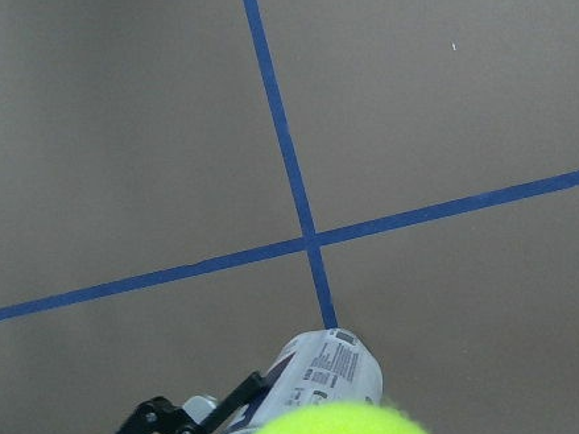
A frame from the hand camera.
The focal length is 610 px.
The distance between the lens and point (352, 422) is 5.8 inches.
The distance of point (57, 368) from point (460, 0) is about 16.5 inches.
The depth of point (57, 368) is 19.5 inches.
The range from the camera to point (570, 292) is 16.1 inches.
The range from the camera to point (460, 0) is 16.9 inches.
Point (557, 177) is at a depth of 16.2 inches.
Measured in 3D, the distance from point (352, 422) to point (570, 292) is 12.4 inches.
